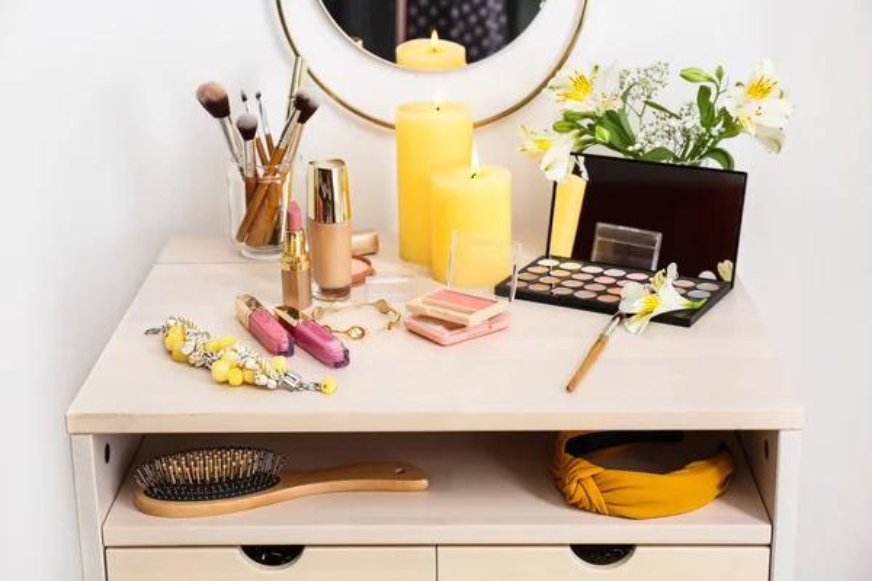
[INFO] the wooden paddle hairbrush seen at (253, 482) longest visible dimension: 0.23 meters.
[INFO] the eyeshadow palette seen at (602, 288) longest visible dimension: 0.19 meters.
[INFO] the open palette lid seen at (651, 217) longest visible dimension: 0.17 meters.
[INFO] the yellow pillar candle seen at (420, 160) longest visible dimension: 0.15 meters.
[INFO] the yellow pillar candle seen at (420, 160) physical width: 0.06 meters.
[INFO] farther from camera (the yellow pillar candle seen at (420, 160) vs the yellow knotted headband seen at (634, 484)): The yellow pillar candle.
